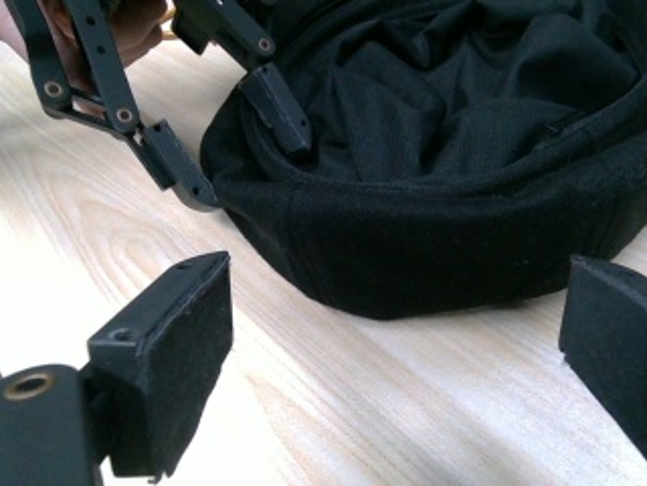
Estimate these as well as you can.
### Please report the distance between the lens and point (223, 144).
19.4 centimeters

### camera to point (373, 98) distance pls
18.3 centimeters

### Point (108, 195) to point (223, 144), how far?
9.4 centimeters

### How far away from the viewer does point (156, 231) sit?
22.2 centimeters

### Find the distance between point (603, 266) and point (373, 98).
12.3 centimeters

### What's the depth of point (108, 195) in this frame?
24.9 centimeters

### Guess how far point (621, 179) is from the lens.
12.3 centimeters

